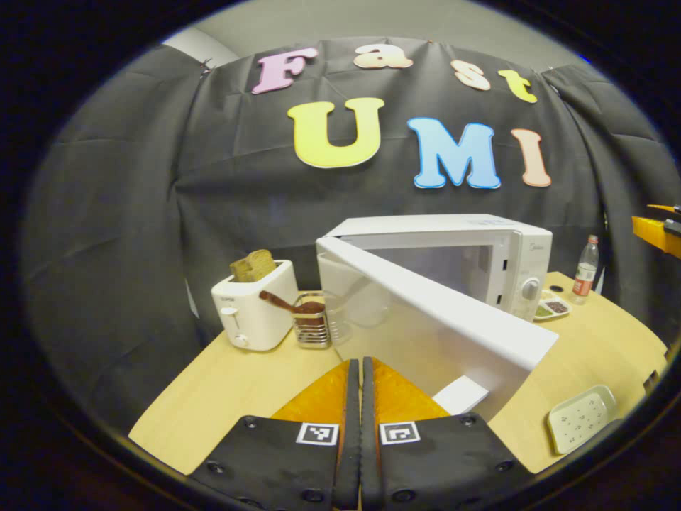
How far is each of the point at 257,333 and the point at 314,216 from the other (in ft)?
1.611

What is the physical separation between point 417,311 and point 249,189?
782mm

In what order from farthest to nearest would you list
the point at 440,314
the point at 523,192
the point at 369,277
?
the point at 523,192, the point at 369,277, the point at 440,314

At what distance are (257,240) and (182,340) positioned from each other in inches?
21.31

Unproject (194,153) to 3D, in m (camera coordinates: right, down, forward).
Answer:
(-0.611, -0.470, 0.696)

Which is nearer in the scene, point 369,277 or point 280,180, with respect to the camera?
point 369,277

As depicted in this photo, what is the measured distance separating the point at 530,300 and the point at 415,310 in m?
0.376

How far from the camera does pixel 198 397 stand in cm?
28.4

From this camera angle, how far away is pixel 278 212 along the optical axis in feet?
2.536

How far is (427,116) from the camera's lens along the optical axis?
2.182ft

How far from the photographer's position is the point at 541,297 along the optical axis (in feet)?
1.574

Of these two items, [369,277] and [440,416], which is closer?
[440,416]

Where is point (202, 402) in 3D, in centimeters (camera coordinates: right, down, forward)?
(-26.5, 30.0, 27.3)

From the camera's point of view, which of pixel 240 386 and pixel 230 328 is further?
pixel 230 328

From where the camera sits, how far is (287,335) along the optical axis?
1.743ft

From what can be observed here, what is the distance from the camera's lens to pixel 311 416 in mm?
74

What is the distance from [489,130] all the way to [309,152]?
2.366 ft

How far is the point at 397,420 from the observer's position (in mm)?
69

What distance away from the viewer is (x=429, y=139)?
68.5cm

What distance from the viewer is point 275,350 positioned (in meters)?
0.464

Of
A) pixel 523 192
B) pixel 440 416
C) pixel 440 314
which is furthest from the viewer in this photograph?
pixel 523 192

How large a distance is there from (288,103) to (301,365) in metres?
0.982

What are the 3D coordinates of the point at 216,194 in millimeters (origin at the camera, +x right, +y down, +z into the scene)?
(-475, -263, 743)
